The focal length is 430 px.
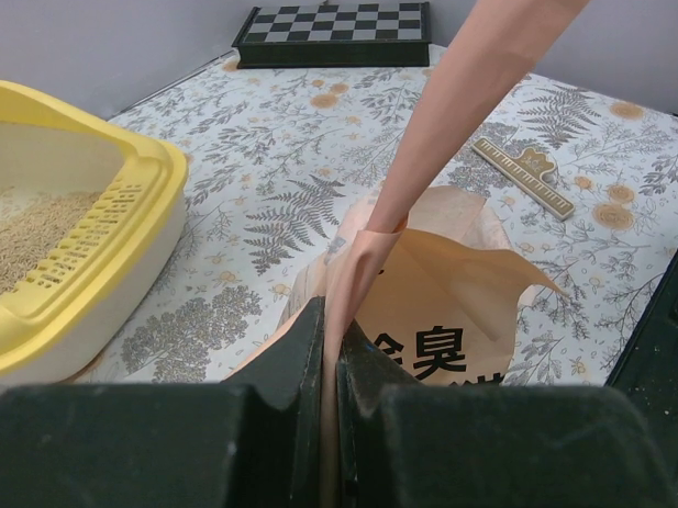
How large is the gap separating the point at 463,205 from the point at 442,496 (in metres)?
0.194

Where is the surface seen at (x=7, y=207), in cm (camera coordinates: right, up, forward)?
(-40.7, 5.6, 51.8)

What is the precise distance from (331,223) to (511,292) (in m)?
0.323

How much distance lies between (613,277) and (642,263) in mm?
35

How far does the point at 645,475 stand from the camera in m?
0.030

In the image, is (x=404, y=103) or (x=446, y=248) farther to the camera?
(x=404, y=103)

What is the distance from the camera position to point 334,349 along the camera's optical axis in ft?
0.343

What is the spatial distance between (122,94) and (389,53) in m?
0.428

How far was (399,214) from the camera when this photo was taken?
0.319ft

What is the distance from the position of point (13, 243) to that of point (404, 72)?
0.570 metres

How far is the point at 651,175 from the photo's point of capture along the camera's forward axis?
490 mm

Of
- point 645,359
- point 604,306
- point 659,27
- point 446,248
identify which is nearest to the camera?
point 446,248

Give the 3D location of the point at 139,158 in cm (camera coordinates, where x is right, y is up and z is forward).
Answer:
(-18.8, 9.0, 40.1)

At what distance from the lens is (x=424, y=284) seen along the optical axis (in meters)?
0.154

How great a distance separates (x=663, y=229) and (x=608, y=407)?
510 mm

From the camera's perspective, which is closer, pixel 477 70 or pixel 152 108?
pixel 477 70

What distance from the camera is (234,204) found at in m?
0.500

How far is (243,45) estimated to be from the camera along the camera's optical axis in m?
0.695

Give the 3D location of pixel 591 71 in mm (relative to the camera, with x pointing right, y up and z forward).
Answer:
(374, 270, 638)

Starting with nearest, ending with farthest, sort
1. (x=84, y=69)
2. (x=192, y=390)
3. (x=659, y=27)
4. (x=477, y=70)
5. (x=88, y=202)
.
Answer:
(x=192, y=390)
(x=477, y=70)
(x=88, y=202)
(x=659, y=27)
(x=84, y=69)

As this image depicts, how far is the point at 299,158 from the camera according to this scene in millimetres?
548

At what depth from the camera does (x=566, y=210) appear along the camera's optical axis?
45.1 cm

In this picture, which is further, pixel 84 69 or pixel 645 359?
pixel 84 69
